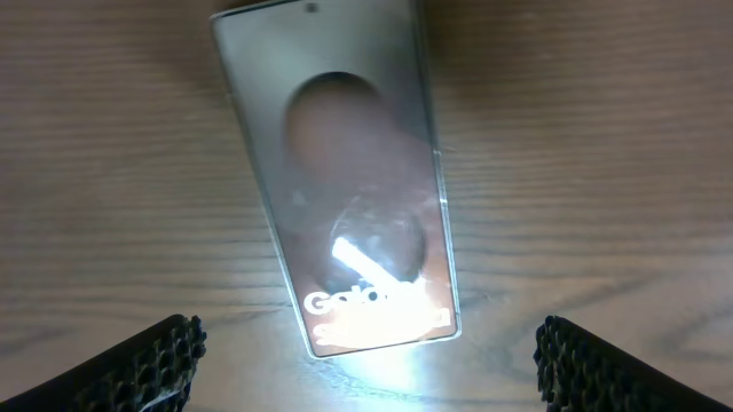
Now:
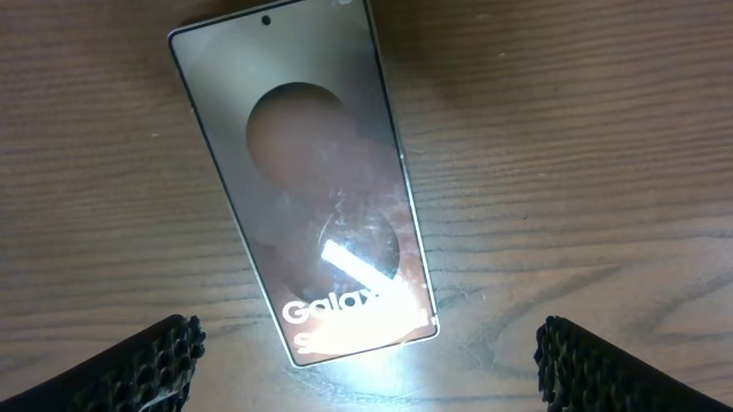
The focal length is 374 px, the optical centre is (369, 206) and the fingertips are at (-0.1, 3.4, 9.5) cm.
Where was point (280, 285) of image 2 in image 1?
[304, 275]
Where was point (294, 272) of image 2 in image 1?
[319, 263]
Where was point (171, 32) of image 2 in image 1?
[216, 15]
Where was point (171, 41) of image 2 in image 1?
[213, 24]
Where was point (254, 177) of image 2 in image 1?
[288, 165]
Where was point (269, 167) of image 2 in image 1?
[303, 155]
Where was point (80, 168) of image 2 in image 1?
[116, 146]
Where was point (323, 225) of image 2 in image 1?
[351, 217]
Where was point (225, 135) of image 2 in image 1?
[262, 120]
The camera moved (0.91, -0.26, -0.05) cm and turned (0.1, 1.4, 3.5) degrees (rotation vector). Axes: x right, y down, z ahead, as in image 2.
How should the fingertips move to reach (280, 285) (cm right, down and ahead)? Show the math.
In image 1: (304, 275)
Lens distortion: small
Without the rotation = (304, 275) rotated by (-0.1, -1.4, -3.5) degrees = (299, 280)
Shift in x = 299 - 280 = 19 px
Pixels from centre = 299 - 369 = -70 px
Depth = (focal length × move right - pixels from centre × move ahead) / shift = (374 × 0.91 - (-70) × (-0.05)) / 19 = (340.34 - 3.5) / 19 = 336.84 / 19 = 17.7 cm
Right of the camera = (x - centre x) × depth / focal length = (280 - 369) × 17.7 / 374 = -4.2 cm
Down from the camera = (y - centre y) × depth / focal length = (285 - 206) × 17.7 / 374 = 3.7 cm
Offset = (right, down, depth) - fingertips = (-4.2, 3.7, 17.7) - (-0.1, 3.4, 9.5) = (-4.1, 0.3, 8.2) cm
Between the fingers? no
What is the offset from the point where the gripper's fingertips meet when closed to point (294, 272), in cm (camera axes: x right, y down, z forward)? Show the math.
In image 1: (319, 263)
Lens distortion: small
Without the rotation = (319, 263) rotated by (-0.1, -1.4, -3.5) degrees = (313, 267)
Shift in x = 313 - 294 = 19 px
Pixels from centre = 313 - 369 = -56 px
Depth = (focal length × move right - pixels from centre × move ahead) / shift = (374 × 0.91 - (-56) × (-0.05)) / 19 = (340.34 - 2.8) / 19 = 337.54 / 19 = 17.8 cm
Right of the camera = (x - centre x) × depth / focal length = (294 - 369) × 17.8 / 374 = -3.6 cm
Down from the camera = (y - centre y) × depth / focal length = (272 - 206) × 17.8 / 374 = 3.1 cm
Offset = (right, down, depth) - fingertips = (-3.6, 3.1, 17.8) - (-0.1, 3.4, 9.5) = (-3.5, -0.3, 8.3) cm
Between the fingers? no
